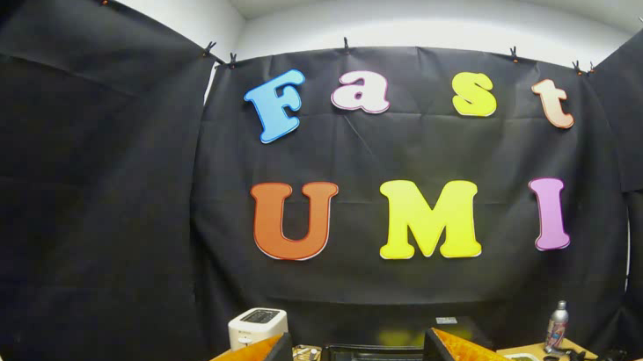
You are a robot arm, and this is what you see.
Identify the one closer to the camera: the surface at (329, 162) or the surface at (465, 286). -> surface at (465, 286)
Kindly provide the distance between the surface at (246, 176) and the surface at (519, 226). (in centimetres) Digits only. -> 96
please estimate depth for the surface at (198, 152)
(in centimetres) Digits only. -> 102
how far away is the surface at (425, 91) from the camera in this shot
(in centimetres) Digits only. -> 99
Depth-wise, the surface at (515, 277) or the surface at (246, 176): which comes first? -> surface at (515, 277)
